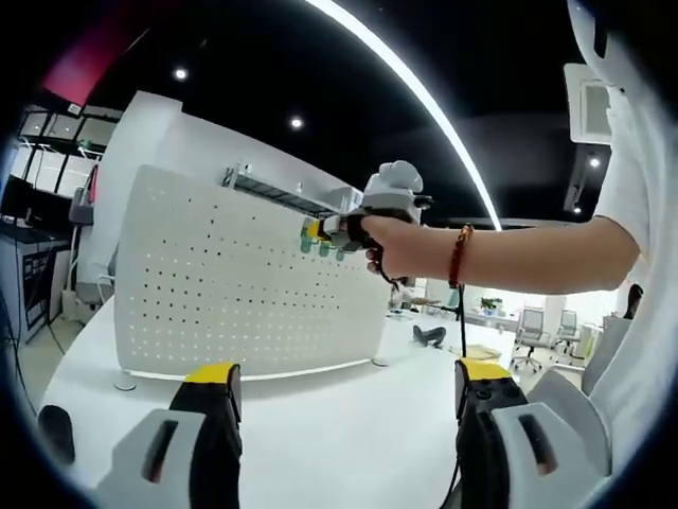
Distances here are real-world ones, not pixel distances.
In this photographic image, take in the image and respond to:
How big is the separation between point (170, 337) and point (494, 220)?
16.037 feet

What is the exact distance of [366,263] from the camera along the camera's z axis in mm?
615

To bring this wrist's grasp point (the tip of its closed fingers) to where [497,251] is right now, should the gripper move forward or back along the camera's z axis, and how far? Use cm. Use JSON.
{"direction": "forward", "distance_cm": 4.3}

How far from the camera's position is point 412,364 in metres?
0.68

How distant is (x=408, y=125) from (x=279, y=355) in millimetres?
2933

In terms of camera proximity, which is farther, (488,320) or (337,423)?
(488,320)

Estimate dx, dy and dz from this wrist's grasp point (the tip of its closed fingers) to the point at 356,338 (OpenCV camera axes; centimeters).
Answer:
(3.9, 17.8, 49.4)

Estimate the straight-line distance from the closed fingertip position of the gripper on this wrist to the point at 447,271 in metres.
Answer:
0.13

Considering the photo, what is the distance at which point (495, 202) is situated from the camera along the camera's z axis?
363.8cm

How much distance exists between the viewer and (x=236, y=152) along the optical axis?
2439 millimetres

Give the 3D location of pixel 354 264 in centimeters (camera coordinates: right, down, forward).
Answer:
(2.8, 1.3, 58.5)

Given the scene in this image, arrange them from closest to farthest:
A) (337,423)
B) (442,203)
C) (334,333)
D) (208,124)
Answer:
(337,423), (334,333), (208,124), (442,203)

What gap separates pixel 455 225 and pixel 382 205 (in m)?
5.58

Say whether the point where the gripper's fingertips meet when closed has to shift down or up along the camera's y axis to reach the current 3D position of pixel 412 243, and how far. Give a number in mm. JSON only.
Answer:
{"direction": "up", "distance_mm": 67}

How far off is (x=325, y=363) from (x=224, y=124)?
3.07 m

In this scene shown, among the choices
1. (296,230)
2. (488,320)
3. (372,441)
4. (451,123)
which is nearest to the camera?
(372,441)

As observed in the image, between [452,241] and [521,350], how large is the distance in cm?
440.5

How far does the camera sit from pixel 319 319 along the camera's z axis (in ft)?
1.71

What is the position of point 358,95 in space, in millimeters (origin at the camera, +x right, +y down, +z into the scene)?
(170, -1868, 2065)

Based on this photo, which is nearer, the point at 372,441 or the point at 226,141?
the point at 372,441

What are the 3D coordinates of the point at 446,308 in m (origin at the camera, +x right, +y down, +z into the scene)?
(1.029, 0.485, 2.044)

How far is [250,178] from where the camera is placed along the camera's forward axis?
2095 millimetres

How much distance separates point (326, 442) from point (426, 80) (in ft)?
8.74

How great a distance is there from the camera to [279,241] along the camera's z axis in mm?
434

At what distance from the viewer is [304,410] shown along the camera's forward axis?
34.2 centimetres

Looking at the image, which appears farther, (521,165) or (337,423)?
(521,165)

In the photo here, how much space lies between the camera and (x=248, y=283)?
39.7cm
